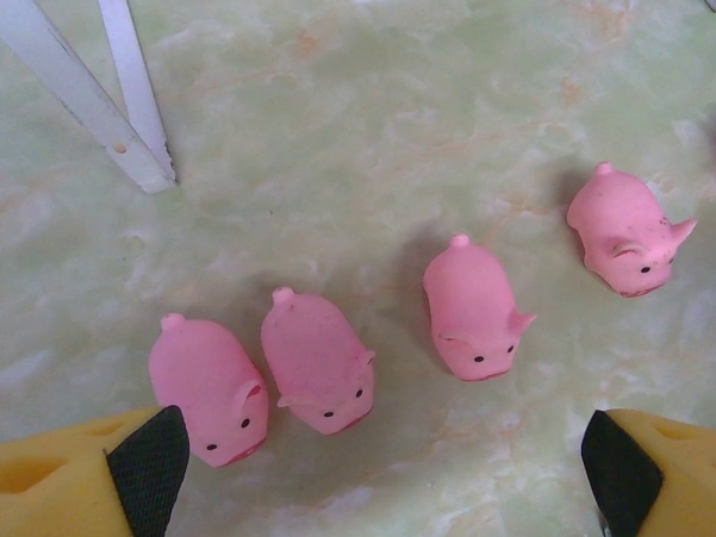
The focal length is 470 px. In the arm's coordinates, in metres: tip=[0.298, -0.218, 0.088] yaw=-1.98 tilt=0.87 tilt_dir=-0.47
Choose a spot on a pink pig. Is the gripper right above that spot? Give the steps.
Pink pig: at (203, 372)
Spot straight below the gripper: (373, 411)
Gap right in the picture ≈ -0.052 m
Gap up in the picture ≈ 0.010 m
Picture right, in the arm's axes = (cos(yaw), sin(yaw)) = (cos(-1.98), sin(-1.98)) = (-0.398, -0.917)
Picture up, in the arm's axes = (-sin(yaw), cos(yaw)) = (0.917, -0.398)
Move = gap right * picture right + gap up * picture up = -0.052 * (-0.398, -0.917) + 0.010 * (0.917, -0.398) = (0.030, 0.044) m
Target = tip + move = (0.298, -0.218) + (0.030, 0.044) = (0.328, -0.174) m
Distance to move = sqrt(0.030^2 + 0.044^2) = 0.053 m
Lined up (within 0.02 m)? 0.053 >= 0.02, so no
